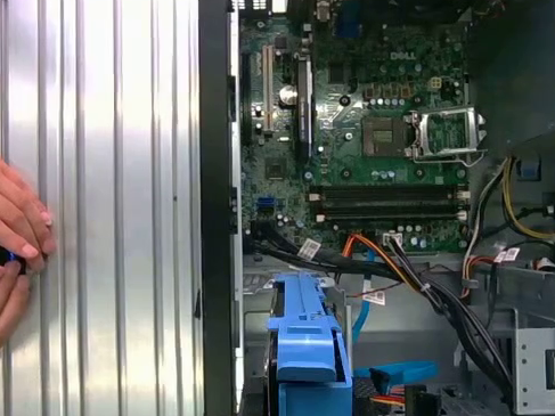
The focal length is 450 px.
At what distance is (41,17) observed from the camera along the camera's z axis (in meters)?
0.48

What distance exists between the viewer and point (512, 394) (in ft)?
1.08

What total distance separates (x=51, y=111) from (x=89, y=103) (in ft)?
0.13

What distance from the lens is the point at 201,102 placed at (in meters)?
0.30

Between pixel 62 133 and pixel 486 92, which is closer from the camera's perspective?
pixel 486 92

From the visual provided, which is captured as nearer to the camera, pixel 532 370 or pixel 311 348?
pixel 311 348

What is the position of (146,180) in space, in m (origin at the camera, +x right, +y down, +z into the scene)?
(-0.138, -0.028, 0.477)

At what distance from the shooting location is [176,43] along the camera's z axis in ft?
1.60

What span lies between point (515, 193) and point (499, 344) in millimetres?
160

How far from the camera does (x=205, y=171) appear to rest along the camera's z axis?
0.30 m

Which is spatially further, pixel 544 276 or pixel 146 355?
pixel 146 355

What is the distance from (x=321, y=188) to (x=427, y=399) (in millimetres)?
222

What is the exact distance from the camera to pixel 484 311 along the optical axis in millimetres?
407

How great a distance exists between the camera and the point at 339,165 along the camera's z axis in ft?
1.52

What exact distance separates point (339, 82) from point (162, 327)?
0.31m

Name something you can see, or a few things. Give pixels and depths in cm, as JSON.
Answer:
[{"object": "ribbed table", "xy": [120, 174], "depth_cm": 47.7}]

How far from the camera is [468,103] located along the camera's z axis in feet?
1.53

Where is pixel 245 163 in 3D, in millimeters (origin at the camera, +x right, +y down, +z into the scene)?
(-32, -44, 460)
